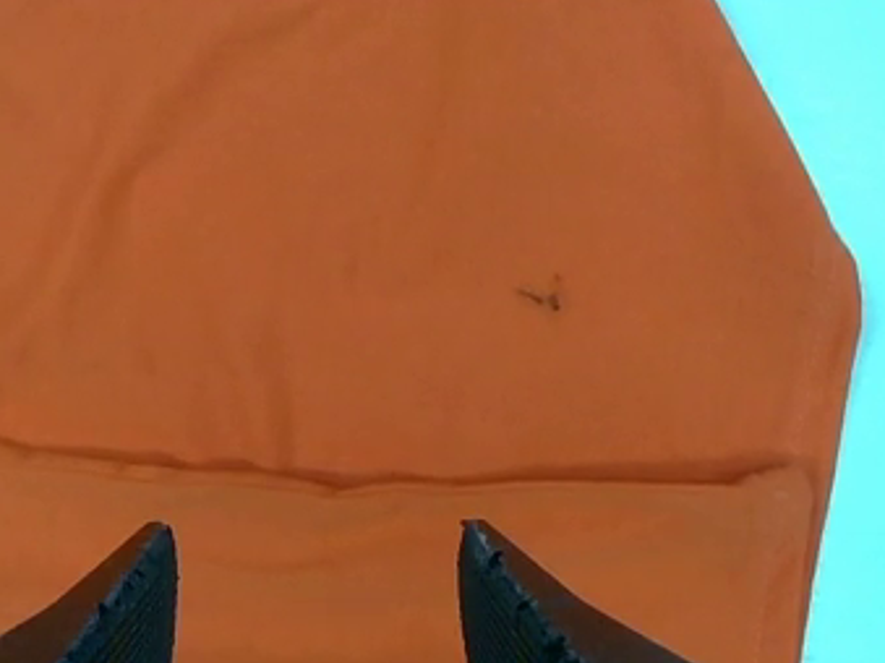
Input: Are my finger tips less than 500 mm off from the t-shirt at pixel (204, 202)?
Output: yes
